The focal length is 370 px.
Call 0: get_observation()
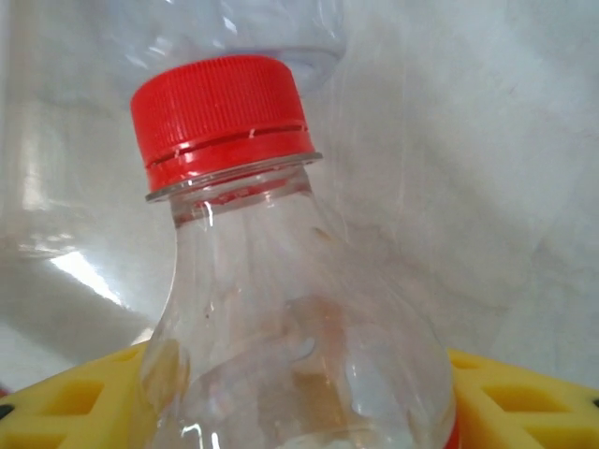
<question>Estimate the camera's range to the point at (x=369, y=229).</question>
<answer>0.116 metres.</answer>
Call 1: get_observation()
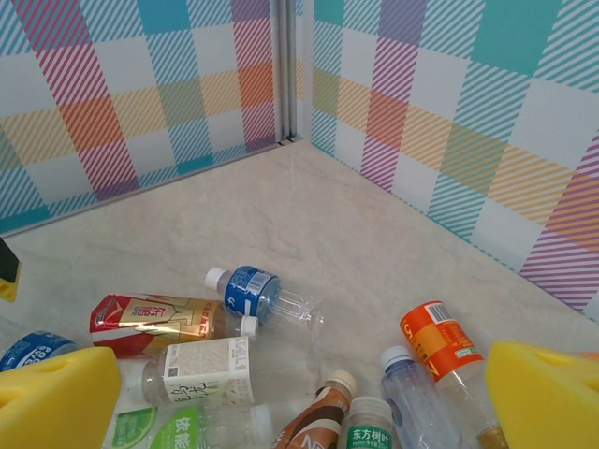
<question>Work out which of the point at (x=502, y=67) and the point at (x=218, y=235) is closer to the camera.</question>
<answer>The point at (x=502, y=67).</answer>
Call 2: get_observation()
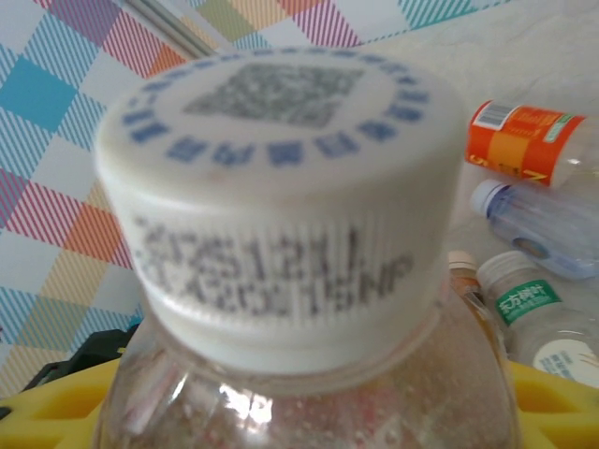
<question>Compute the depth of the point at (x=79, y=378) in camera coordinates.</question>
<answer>0.072 metres.</answer>
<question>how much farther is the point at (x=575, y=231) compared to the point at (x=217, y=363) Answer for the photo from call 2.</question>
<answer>0.194 metres.</answer>
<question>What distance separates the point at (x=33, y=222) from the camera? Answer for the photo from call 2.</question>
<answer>0.604 metres.</answer>
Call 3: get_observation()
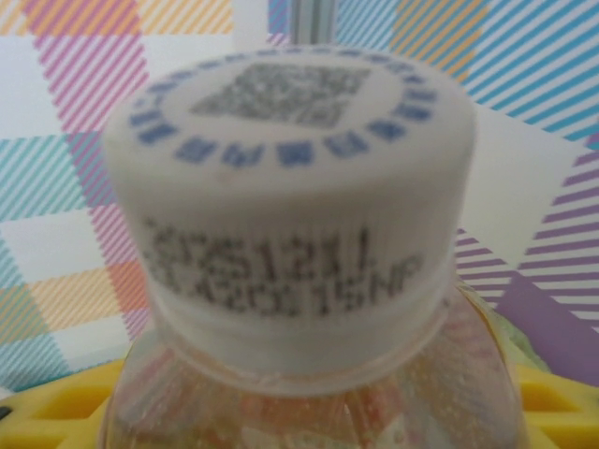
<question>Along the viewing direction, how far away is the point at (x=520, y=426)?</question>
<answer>0.055 metres.</answer>
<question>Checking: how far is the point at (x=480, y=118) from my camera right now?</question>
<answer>0.243 metres.</answer>
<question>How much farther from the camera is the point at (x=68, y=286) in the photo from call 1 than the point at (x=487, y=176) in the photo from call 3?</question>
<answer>0.274 metres.</answer>
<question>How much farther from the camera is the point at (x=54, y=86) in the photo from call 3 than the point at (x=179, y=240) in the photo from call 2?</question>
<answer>0.288 metres.</answer>
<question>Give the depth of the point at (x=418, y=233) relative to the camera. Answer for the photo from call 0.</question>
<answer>0.116 metres.</answer>
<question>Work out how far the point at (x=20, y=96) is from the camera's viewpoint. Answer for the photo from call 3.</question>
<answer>0.328 metres.</answer>
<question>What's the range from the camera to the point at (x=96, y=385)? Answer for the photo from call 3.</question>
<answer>0.071 metres.</answer>
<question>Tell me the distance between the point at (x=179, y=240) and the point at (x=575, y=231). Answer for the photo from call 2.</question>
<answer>0.293 metres.</answer>
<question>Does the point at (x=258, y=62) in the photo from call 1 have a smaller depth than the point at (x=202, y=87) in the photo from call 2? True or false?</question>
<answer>False.</answer>
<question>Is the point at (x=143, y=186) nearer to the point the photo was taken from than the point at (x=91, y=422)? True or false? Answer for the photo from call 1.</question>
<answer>False.</answer>
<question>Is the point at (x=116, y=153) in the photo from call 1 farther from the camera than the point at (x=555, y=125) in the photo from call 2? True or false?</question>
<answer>True.</answer>
